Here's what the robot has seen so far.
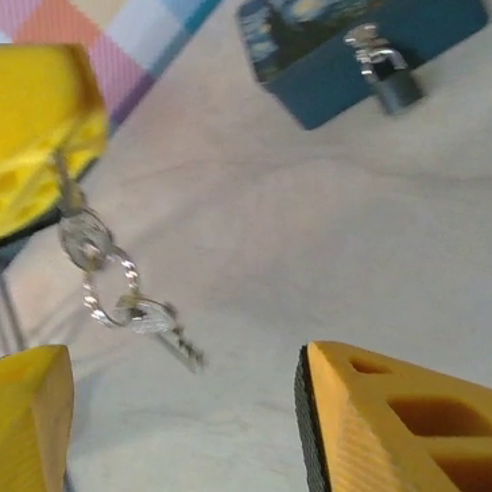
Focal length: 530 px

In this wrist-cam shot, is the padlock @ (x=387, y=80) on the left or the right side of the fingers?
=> right
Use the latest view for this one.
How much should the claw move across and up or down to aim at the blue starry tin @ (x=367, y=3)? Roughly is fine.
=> 138 millimeters to the right, 12 millimeters up
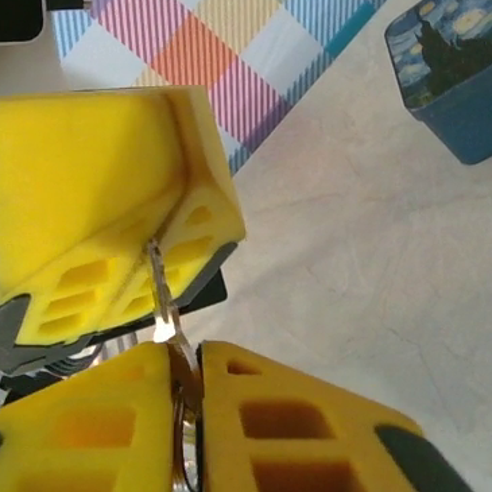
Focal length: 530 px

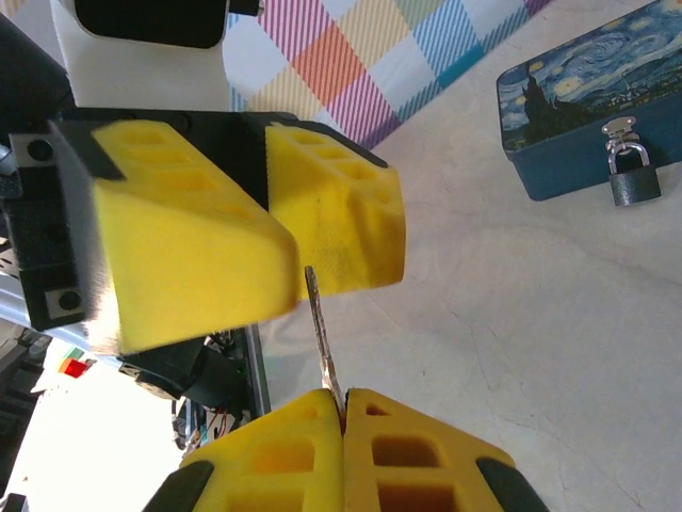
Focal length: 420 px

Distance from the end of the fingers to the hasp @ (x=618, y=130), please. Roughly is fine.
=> roughly 357 millimeters
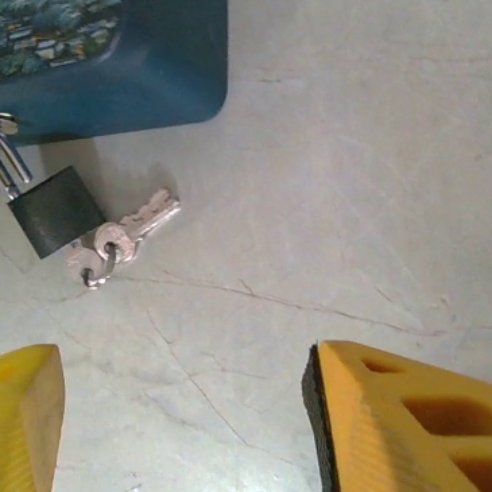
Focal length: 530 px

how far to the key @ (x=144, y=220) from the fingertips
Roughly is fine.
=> roughly 129 millimeters
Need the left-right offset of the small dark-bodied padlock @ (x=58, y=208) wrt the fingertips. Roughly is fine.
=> 51 millimeters to the left
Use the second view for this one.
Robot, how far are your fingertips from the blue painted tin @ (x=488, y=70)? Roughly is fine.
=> roughly 336 millimeters
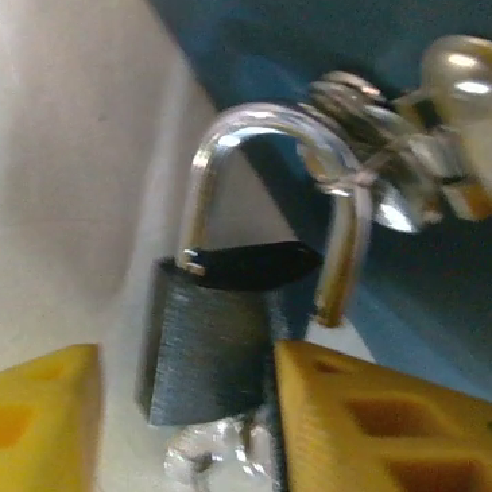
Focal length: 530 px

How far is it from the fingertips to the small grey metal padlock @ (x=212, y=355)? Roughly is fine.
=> roughly 7 millimeters
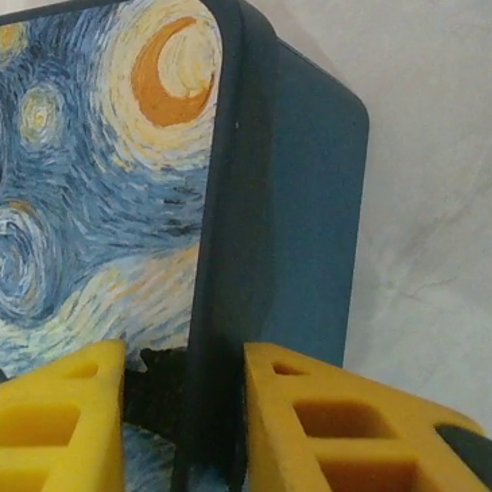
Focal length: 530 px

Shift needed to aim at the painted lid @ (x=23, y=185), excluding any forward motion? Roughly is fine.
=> 36 millimeters to the left, 18 millimeters up
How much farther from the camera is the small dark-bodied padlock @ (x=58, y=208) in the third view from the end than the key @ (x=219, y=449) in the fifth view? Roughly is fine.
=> 111 millimeters
